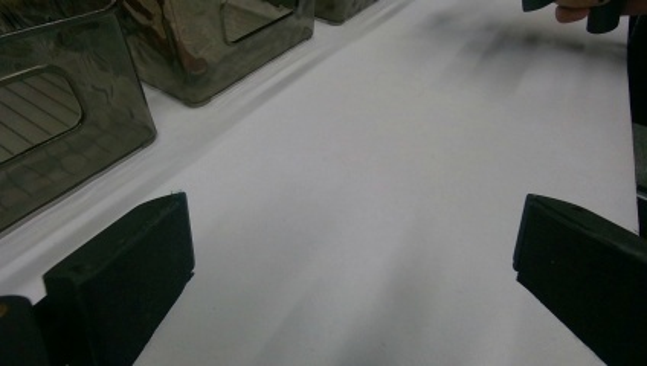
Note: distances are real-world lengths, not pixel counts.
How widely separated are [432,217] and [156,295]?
0.14 meters

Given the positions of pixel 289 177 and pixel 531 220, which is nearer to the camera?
pixel 531 220

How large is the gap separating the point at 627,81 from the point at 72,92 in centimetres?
42.7

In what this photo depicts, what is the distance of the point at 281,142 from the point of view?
0.21 metres

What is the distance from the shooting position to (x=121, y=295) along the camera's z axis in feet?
0.19

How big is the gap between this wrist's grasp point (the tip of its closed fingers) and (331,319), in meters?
0.06

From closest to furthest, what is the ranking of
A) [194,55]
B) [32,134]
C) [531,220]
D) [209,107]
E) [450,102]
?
[531,220] → [32,134] → [194,55] → [209,107] → [450,102]

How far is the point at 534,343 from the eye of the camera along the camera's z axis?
13.7cm

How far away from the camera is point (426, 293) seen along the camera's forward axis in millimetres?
149

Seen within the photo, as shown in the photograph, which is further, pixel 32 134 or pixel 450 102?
pixel 450 102

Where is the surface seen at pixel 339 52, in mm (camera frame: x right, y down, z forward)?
(16, -116, 295)

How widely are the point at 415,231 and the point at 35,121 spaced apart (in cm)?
19.4

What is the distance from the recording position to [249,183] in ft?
0.60

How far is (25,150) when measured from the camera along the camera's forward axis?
0.473 ft

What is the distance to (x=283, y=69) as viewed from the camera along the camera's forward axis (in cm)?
26.7

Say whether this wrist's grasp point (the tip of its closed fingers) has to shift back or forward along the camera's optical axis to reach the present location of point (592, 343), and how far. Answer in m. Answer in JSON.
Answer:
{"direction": "back", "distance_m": 0.046}

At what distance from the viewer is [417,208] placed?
181 mm

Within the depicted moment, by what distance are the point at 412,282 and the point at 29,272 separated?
16.7cm

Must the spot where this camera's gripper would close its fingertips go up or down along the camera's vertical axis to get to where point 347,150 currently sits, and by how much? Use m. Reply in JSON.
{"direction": "up", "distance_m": 0.027}

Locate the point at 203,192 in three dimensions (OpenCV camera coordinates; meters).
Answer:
(-0.063, 0.006, 0.176)

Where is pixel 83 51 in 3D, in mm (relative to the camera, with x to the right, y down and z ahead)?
(-105, -58, 144)

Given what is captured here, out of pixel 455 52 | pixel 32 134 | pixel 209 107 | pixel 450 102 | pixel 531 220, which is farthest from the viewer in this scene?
pixel 455 52

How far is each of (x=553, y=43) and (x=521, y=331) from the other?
1.104 ft

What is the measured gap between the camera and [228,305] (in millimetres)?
138

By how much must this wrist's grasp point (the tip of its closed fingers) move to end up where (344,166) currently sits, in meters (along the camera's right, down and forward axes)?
(0.003, -0.016, 0.086)

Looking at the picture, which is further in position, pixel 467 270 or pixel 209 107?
pixel 209 107

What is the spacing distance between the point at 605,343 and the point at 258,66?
0.25 m
